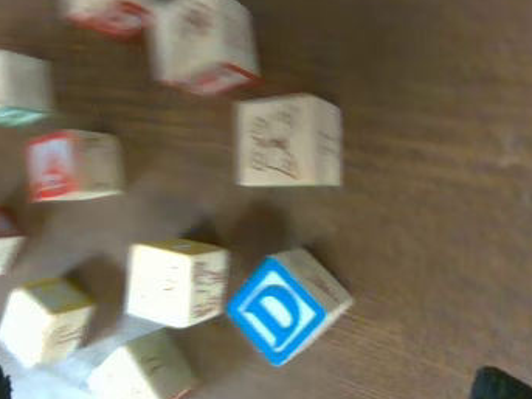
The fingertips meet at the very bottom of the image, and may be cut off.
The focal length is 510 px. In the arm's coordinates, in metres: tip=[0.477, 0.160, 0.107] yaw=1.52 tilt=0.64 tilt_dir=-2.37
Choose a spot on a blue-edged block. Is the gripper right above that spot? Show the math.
Blue-edged block: at (279, 315)
Where the gripper would land: (379, 297)
Gap right in the picture ≈ -0.028 m
Gap up in the picture ≈ -0.004 m
Picture right, in the arm's axes = (cos(yaw), sin(yaw)) = (cos(1.52), sin(1.52)) = (0.051, 0.999)
Picture up, in the arm's axes = (-sin(yaw), cos(yaw)) = (-0.999, 0.051)
Move = gap right × picture right + gap up × picture up = -0.028 × (0.051, 0.999) + (-0.004) × (-0.999, 0.051) = (0.003, -0.028) m
Goal = tip + move = (0.477, 0.160) + (0.003, -0.028) = (0.480, 0.132) m
Length of the move = √(0.003² + (-0.028)²) = 0.028 m
Lined up (within 0.02 m)? 0.028 ≥ 0.02, so no
